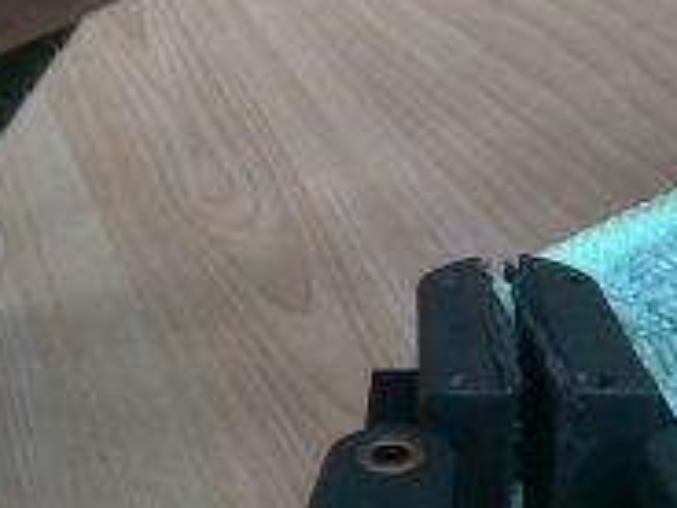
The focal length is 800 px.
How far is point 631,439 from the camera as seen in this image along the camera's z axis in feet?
0.23

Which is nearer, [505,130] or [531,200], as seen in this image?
[531,200]

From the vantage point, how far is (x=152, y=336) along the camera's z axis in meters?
0.21

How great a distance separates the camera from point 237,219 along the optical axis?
237 millimetres

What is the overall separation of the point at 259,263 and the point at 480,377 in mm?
150

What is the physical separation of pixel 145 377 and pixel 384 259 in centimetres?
6.7

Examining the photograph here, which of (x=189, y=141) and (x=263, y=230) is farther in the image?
(x=189, y=141)

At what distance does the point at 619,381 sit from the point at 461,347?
0.68 inches

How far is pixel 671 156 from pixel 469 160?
5.7 centimetres

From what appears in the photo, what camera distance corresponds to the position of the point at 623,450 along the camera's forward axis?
7.2 centimetres

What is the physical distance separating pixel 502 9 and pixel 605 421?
9.18 inches

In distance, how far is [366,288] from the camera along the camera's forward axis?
0.21m

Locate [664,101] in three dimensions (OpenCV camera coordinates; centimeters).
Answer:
(9.7, -4.5, 22.9)

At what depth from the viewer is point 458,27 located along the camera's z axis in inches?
10.87

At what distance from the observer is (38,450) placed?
19.8 centimetres

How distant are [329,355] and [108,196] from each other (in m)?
0.10

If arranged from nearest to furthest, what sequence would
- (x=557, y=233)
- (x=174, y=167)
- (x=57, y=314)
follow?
(x=557, y=233), (x=57, y=314), (x=174, y=167)

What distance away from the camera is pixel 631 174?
213 millimetres

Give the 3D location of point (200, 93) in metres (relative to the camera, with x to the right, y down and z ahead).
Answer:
(-0.046, -0.055, 0.283)

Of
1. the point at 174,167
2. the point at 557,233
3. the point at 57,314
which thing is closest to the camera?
the point at 557,233

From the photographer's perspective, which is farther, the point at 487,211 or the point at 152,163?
the point at 152,163

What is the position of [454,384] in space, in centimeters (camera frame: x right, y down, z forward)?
(1.1, 1.3, 7.6)

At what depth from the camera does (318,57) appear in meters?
0.28
